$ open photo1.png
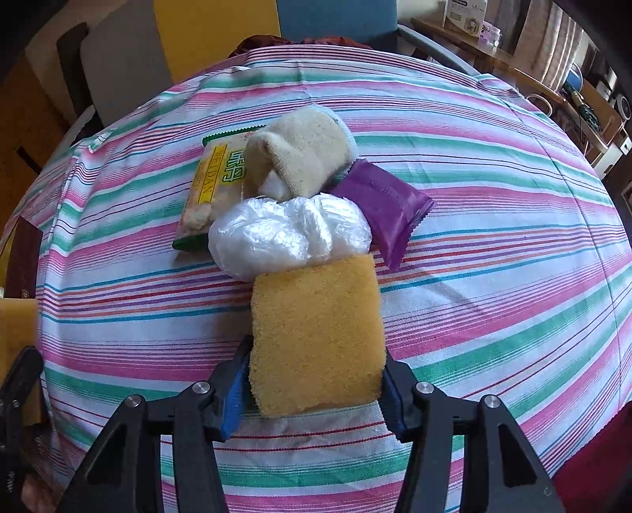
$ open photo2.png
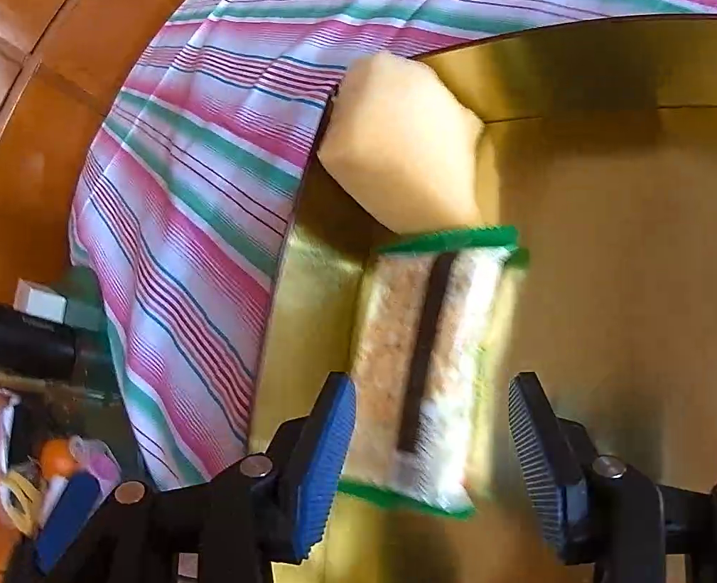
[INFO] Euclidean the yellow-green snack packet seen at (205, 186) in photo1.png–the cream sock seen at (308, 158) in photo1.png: 7.1cm
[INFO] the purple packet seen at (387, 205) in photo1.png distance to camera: 12.3cm
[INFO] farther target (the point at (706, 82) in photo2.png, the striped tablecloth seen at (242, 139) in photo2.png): the striped tablecloth seen at (242, 139) in photo2.png
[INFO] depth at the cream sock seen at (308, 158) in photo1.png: 12.9cm
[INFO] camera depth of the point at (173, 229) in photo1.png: 15.4cm
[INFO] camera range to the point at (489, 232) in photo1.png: 14.3cm
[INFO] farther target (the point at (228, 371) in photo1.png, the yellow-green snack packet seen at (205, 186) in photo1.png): the yellow-green snack packet seen at (205, 186) in photo1.png
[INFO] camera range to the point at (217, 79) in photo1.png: 20.0cm
